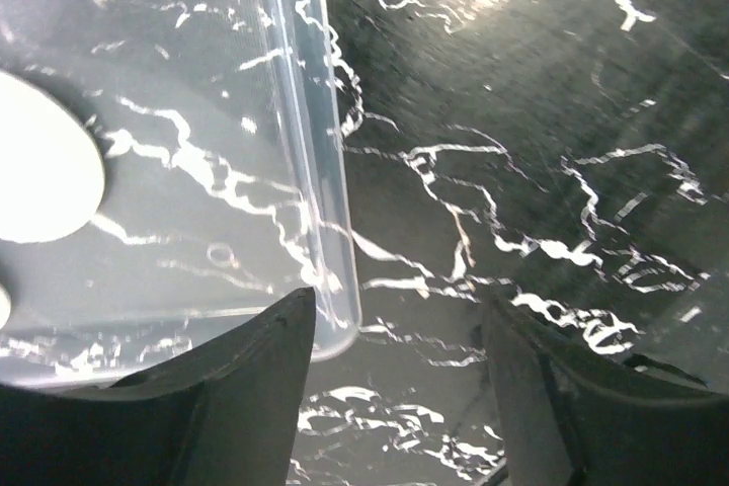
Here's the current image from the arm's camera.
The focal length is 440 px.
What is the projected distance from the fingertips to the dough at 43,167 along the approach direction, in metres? 0.034 metres.
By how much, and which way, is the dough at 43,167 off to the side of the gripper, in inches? Left: 4.8 inches.
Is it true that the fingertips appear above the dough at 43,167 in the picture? No.
